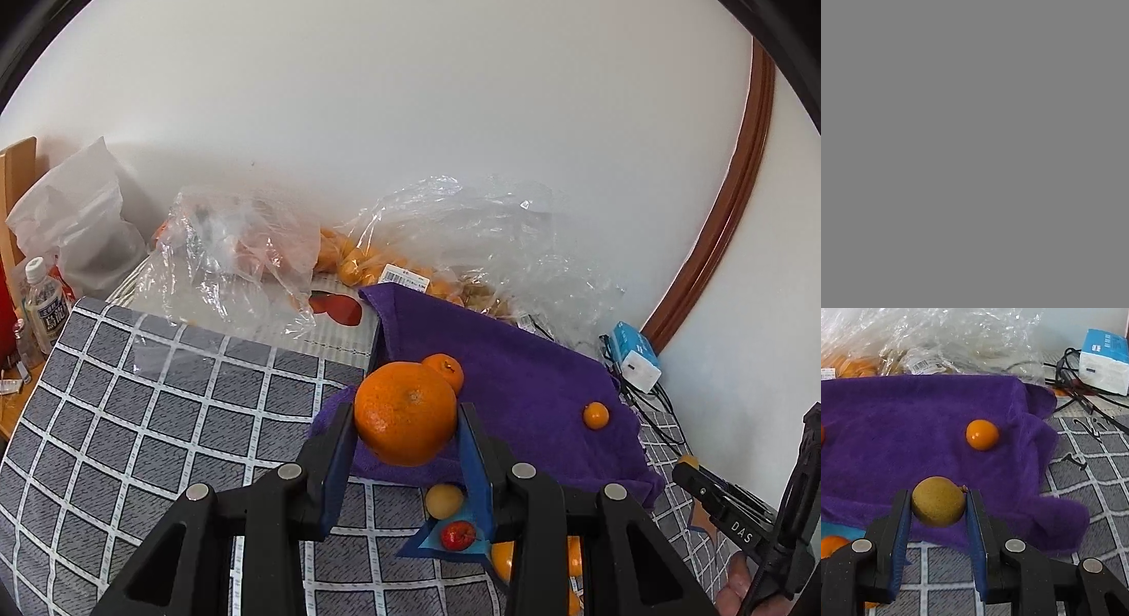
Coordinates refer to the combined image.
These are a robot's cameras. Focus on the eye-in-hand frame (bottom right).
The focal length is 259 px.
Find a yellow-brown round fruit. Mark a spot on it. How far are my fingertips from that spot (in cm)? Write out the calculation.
Where the fingertips would meet: pixel (940, 502), depth ≈ 12.9 cm
Yellow-brown round fruit: pixel (938, 502), depth ≈ 10.9 cm
Ahead = object depth - fingertip depth = 10.9 - 12.9 = -2.0 cm
Right of the fingertips ≈ -0.1 cm
Down from the fingertips ≈ -0.6 cm
Distance = √(ahead² + right² + down²) = √((-2.0)² + (-0.1)² + (-0.6)²) = 2.1 cm
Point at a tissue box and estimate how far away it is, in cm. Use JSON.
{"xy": [1105, 360], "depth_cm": 32.0}
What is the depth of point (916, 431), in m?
0.310
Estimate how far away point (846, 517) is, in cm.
21.2
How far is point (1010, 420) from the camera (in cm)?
28.9
